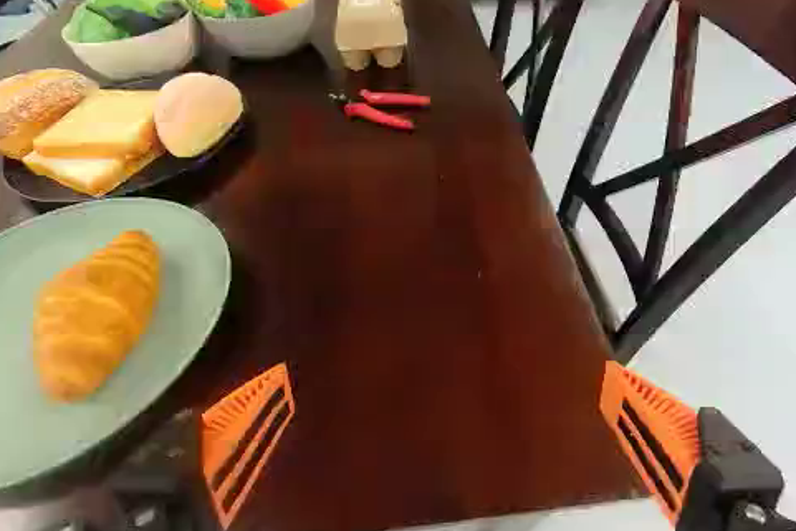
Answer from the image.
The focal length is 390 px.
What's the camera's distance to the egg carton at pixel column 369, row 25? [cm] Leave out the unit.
49.2
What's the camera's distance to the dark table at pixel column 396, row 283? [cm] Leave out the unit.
31.8
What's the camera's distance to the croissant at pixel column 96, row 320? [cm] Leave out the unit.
25.6
